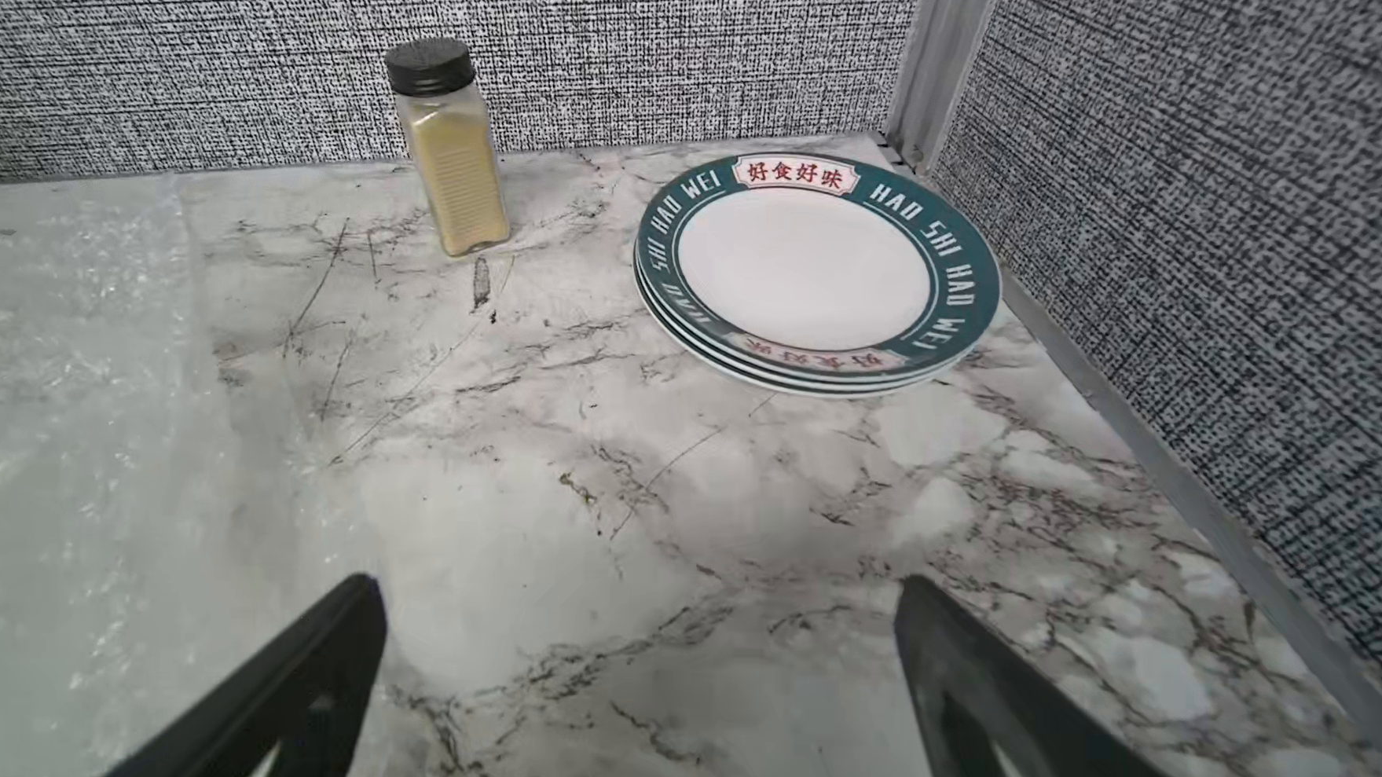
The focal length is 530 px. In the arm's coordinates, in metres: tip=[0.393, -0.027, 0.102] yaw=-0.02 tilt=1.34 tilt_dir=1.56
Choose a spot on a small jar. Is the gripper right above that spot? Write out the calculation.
Small jar: pixel (441, 107)
Going straight down, the gripper lands at: (651, 759)
Offset right in the picture ≈ -0.106 m
Offset up in the picture ≈ 0.233 m
Picture right, in the arm's axes = (cos(yaw), sin(yaw)) = (cos(-0.02), sin(-0.02)) = (1.000, -0.020)
Picture up, in the arm's axes = (-sin(yaw), cos(yaw)) = (0.020, 1.000)
Move = offset right · picture right + offset up · picture up = -0.106 · (1.000, -0.020) + 0.233 · (0.020, 1.000) = (-0.101, 0.235) m
Goal = tip + move = (0.393, -0.027) + (-0.101, 0.235) = (0.292, 0.208) m
Distance to move = √((-0.101)² + 0.235²) = 0.256 m
Lined up (within 0.02 m)? 0.256 ≥ 0.02, so no
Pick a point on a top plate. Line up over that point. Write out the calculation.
Top plate: pixel (808, 258)
Going straight down, the gripper lands at: (651, 759)
Offset right in the picture ≈ 0.095 m
Offset up in the picture ≈ 0.221 m
Picture right, in the arm's axes = (cos(yaw), sin(yaw)) = (cos(-0.02), sin(-0.02)) = (1.000, -0.020)
Picture up, in the arm's axes = (-sin(yaw), cos(yaw)) = (0.020, 1.000)
Move = offset right · picture right + offset up · picture up = 0.095 · (1.000, -0.020) + 0.221 · (0.020, 1.000) = (0.099, 0.219) m
Goal = tip + move = (0.393, -0.027) + (0.099, 0.219) = (0.492, 0.192) m
Distance to move = √(0.099² + 0.219²) = 0.240 m
Lined up already (within 0.02 m)? 0.240 ≥ 0.02, so no
